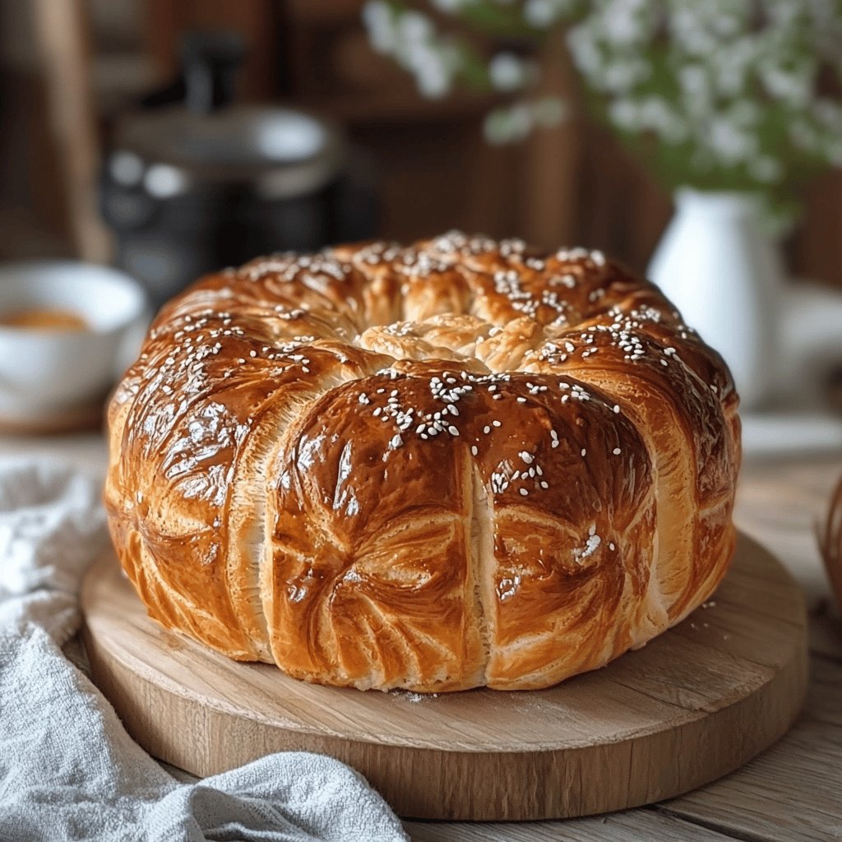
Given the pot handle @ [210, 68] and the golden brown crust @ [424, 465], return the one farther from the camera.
the pot handle
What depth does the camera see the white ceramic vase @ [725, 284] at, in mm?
1287 mm
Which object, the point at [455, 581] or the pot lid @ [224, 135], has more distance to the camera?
the pot lid @ [224, 135]
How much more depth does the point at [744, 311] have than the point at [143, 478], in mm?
330 mm
